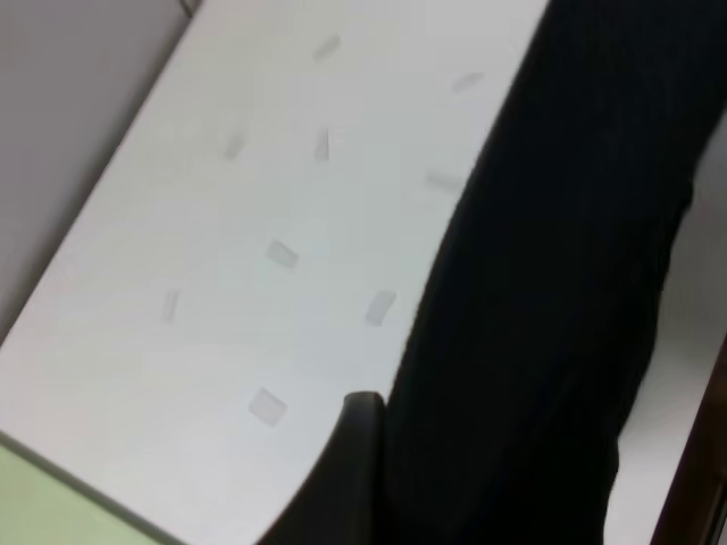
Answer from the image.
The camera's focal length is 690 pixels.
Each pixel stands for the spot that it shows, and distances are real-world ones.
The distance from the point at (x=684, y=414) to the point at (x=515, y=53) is 318 mm.
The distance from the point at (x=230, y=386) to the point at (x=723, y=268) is 384 mm.
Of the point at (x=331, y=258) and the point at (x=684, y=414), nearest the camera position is the point at (x=684, y=414).
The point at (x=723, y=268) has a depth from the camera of 498 mm.
